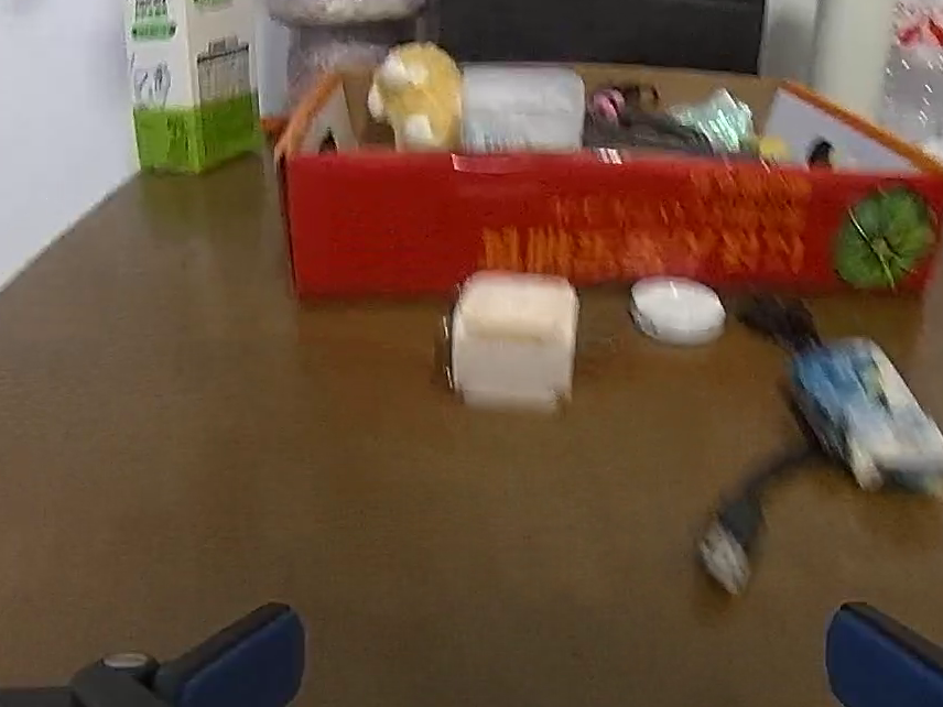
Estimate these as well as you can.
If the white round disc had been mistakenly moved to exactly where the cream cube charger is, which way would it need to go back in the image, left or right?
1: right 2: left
1
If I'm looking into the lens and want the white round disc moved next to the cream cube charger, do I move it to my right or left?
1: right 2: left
1
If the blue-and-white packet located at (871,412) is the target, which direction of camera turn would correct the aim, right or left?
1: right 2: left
1
